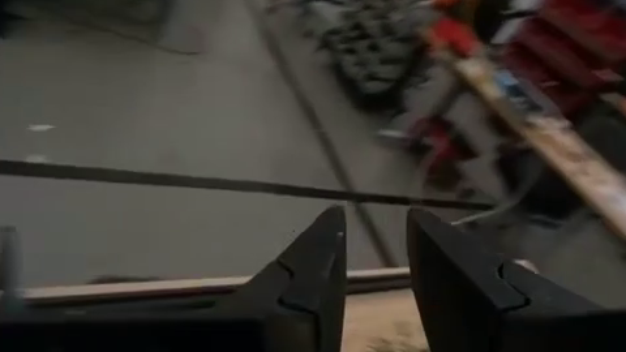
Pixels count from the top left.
The surface at <281, 25> — depth? [metres]
3.66
Depth reading at the surface at <221, 71>? [metres]
2.62
Depth to the surface at <304, 68>, please. [metres]
3.24
Figure out whether the surface at <581, 256> or the surface at <228, 269> is nearer the camera.
surface at <228, 269>
Give the 3D distance separating the surface at <221, 71> and the surface at <304, 68>. [metres]
0.82
I need to know if the surface at <463, 144> is closer than 1.2 metres to the camera. True or false?
false
How far away from the viewer does the surface at <449, 153> sit? [metres]
2.96
